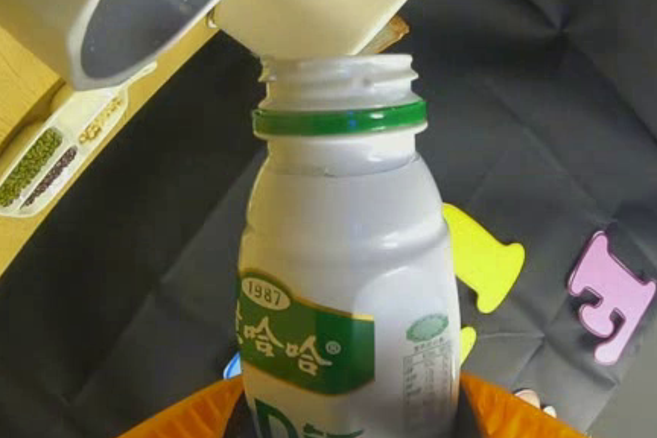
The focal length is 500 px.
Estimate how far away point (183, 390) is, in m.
0.73
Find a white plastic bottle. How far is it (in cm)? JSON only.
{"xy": [345, 289], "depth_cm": 9.9}
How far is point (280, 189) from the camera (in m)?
0.10
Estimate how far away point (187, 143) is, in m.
0.81
